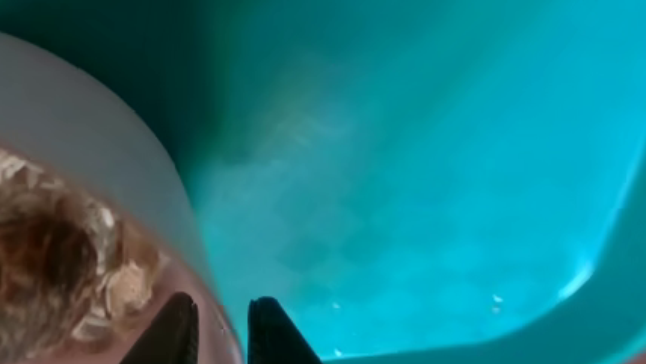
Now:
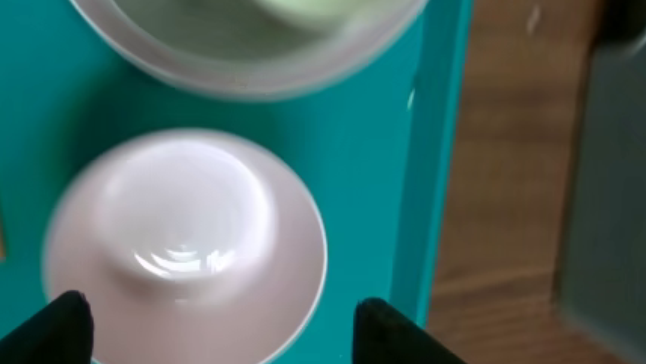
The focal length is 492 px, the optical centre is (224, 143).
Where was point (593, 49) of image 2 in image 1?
out of view
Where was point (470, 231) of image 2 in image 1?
out of view
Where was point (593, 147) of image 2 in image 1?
out of view
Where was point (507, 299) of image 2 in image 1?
out of view
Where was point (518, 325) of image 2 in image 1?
out of view
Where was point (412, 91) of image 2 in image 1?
out of view
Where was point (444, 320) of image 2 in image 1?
out of view
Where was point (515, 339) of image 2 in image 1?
out of view
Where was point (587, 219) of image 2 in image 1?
out of view
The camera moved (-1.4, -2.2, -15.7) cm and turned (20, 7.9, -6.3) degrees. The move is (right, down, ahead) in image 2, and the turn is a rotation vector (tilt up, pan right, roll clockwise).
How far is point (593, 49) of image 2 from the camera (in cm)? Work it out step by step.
Same point in image 1: out of view, so can't triangulate
Depth by eye ≈ 25.7 cm
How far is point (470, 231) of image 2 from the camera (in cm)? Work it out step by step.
Same point in image 1: out of view, so can't triangulate
Depth by eye ≈ 27.6 cm
